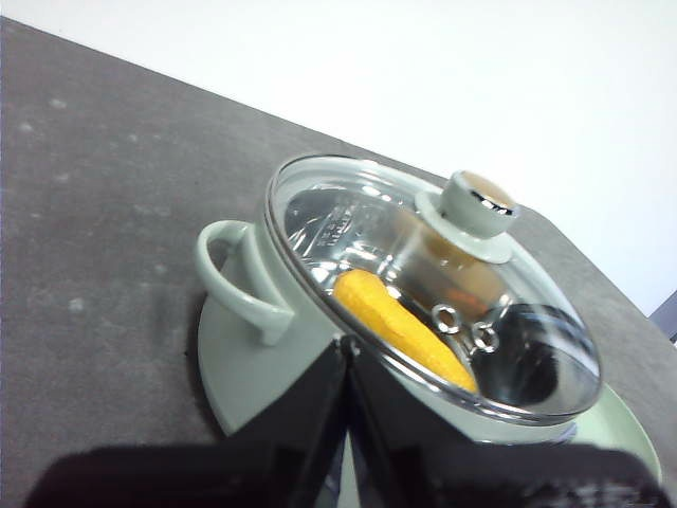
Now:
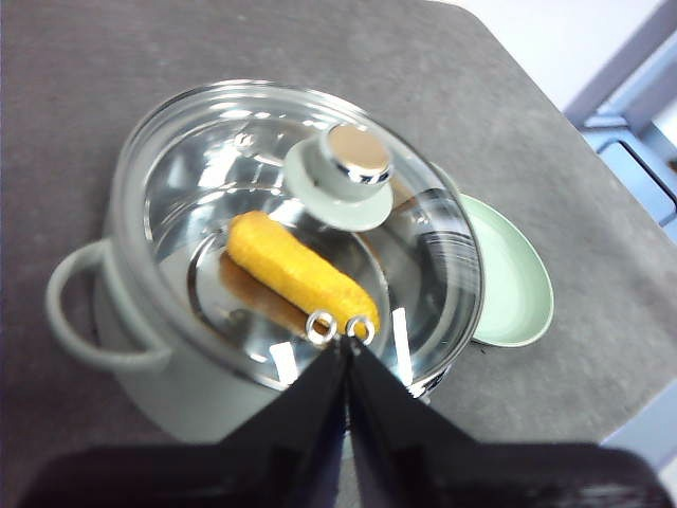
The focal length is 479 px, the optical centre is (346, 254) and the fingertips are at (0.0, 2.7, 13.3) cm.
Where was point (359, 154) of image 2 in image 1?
[490, 191]
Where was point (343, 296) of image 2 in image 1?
[442, 360]
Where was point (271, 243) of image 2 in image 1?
[375, 295]
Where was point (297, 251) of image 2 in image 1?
[399, 310]
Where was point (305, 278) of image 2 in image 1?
[405, 334]
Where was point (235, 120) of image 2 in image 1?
[361, 194]
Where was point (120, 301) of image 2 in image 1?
[255, 269]
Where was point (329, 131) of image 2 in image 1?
[463, 173]
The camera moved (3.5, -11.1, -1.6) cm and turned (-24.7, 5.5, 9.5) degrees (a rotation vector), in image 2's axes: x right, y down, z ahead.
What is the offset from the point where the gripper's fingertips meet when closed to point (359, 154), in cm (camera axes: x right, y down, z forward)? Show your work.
In image 1: (490, 191)
Lens distortion: small
Without the rotation = (490, 191) rotated by (24.7, -5.5, -9.5) degrees = (429, -66)
Shift in y = -66 − 154 = -220 px
Pixels from centre = -66 − 254 = -320 px
Depth = (focal length × move down − pixels from centre × move ahead) ÷ shift = (479 × (-11.1) − (-320) × (-1.6)) ÷ (-220) = (-5316.9 − 512) ÷ (-220) = -5828.9 ÷ (-220) = 26.5 cm
Right of the camera = (x − centre x) × depth ÷ focal length = (359 − 346) × 26.5 ÷ 479 = 0.7 cm
Down from the camera = (y − centre y) × depth ÷ focal length = (154 − 254) × 26.5 ÷ 479 = -5.5 cm
Offset = (right, down, depth) − fingertips = (0.7, -5.5, 26.5) − (0.0, 2.7, 13.3) = (0.7, -8.2, 13.2) cm
Between the fingers? no
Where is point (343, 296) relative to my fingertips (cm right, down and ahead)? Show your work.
In image 1: (442, 360)
Lens distortion: small
Without the rotation = (442, 360) rotated by (24.7, -5.5, -9.5) degrees = (394, 138)
Shift in y = 138 − 296 = -158 px
Pixels from centre = 138 − 254 = -116 px
Depth = (focal length × move down − pixels from centre × move ahead) ÷ shift = (479 × (-11.1) − (-116) × (-1.6)) ÷ (-158) = (-5316.9 − 185.6) ÷ (-158) = -5502.5 ÷ (-158) = 34.8 cm
Right of the camera = (x − centre x) × depth ÷ focal length = (343 − 346) × 34.8 ÷ 479 = -0.2 cm
Down from the camera = (y − centre y) × depth ÷ focal length = (296 − 254) × 34.8 ÷ 479 = 3.1 cm
Offset = (right, down, depth) − fingertips = (-0.2, 3.1, 34.8) − (0.0, 2.7, 13.3) = (-0.2, 0.4, 21.5) cm
Between the fingers? no
